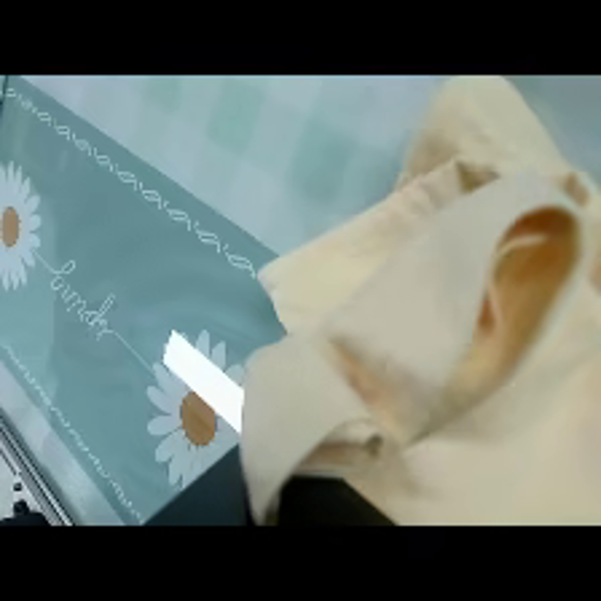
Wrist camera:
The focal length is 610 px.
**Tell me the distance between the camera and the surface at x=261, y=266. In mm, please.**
382

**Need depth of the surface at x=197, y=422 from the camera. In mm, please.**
446

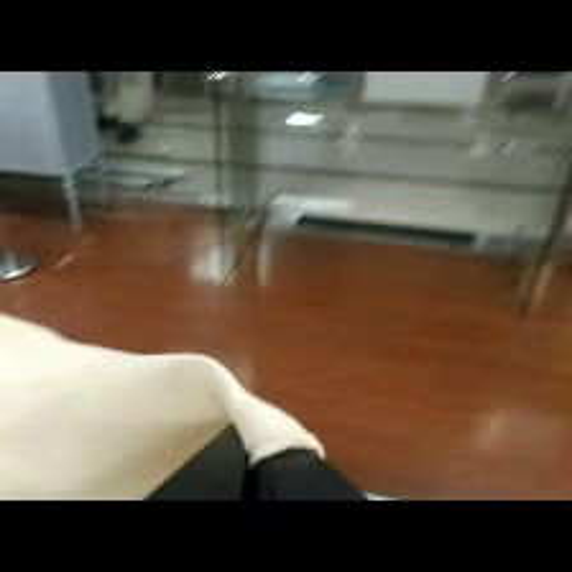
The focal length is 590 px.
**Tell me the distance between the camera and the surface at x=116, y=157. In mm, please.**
2501

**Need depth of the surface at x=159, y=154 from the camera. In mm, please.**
2477

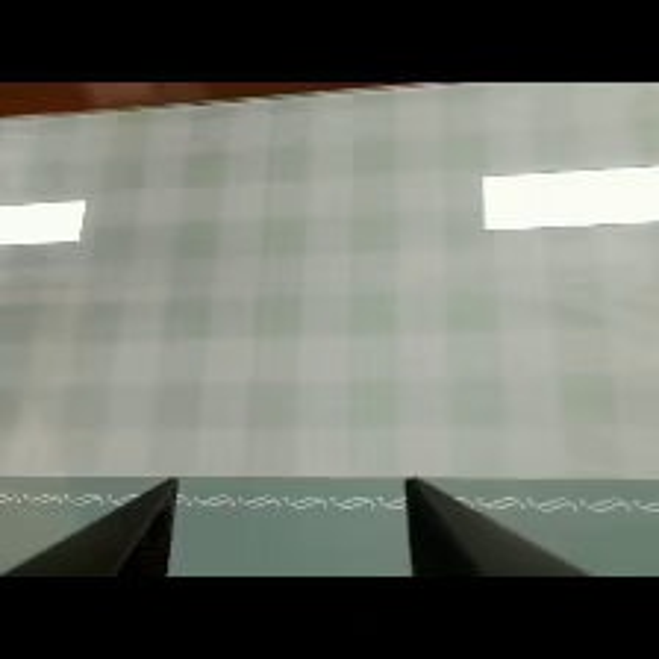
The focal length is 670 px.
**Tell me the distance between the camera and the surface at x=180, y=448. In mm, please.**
528

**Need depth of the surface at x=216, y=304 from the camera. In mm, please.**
569

